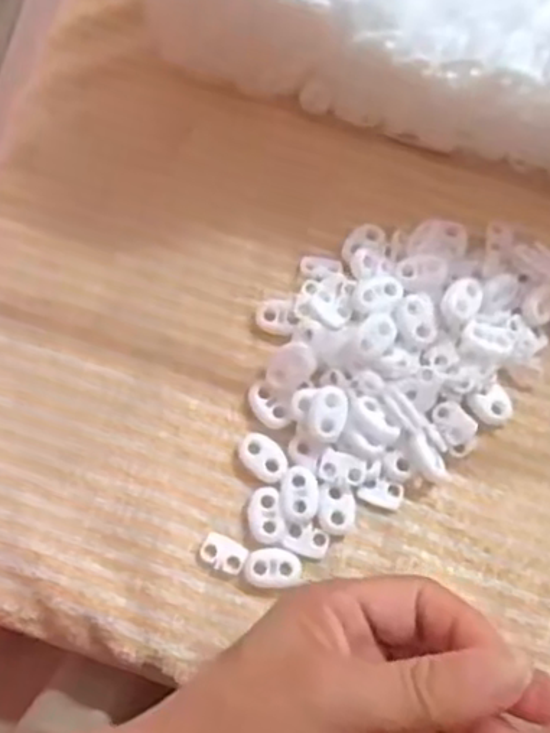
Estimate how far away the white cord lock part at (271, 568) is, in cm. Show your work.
Opposite edges: (242, 568), (302, 568)
True span ≈ 2.4 cm
Apparent span = 302 - 242 = 60 px
Focal length ≈ 870 px
Distance = focal length × true span / apparent span = 870 × 2.4 / 60 = 34.8 cm
